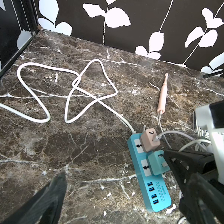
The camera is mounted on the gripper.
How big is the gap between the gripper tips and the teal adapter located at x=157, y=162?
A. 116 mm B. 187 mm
B
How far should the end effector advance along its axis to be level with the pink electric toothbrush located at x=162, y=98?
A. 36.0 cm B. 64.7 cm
A
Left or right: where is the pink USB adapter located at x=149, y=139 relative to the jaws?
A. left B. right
B
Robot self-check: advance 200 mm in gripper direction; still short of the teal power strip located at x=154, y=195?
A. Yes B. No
B
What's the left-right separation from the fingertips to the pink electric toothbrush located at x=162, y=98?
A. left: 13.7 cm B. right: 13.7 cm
B
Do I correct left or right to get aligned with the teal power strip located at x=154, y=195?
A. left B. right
B
